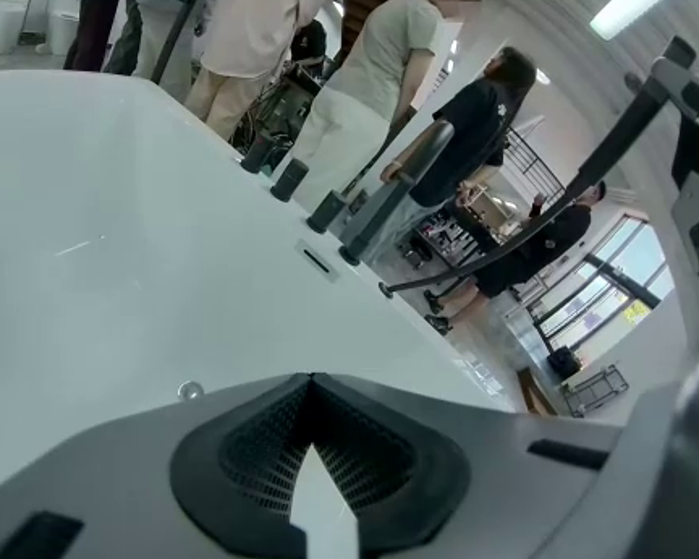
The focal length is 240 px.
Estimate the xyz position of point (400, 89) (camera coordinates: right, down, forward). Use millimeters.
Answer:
(216, -699, 770)

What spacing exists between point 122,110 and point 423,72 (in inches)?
37.90

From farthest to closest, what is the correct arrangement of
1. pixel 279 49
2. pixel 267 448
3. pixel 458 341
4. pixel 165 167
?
pixel 458 341 > pixel 279 49 > pixel 165 167 > pixel 267 448

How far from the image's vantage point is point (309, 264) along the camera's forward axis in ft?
1.562

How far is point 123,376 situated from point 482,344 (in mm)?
3164

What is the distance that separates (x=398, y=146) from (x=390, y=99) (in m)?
1.757

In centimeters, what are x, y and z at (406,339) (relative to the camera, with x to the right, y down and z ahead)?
(12.0, 12.4, 50.6)

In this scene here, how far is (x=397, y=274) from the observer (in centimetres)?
230.0

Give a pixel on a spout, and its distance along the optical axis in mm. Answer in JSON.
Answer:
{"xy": [392, 195], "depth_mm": 417}

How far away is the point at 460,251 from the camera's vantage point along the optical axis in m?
3.143

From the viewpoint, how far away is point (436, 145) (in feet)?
0.758

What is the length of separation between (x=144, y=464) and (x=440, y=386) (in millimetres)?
588

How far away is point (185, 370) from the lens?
51.0 centimetres

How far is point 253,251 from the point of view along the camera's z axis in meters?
0.478

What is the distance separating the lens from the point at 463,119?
0.811m

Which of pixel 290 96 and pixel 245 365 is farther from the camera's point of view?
pixel 290 96

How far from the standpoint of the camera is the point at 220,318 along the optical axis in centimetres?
52.7

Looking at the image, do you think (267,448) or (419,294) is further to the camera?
(419,294)
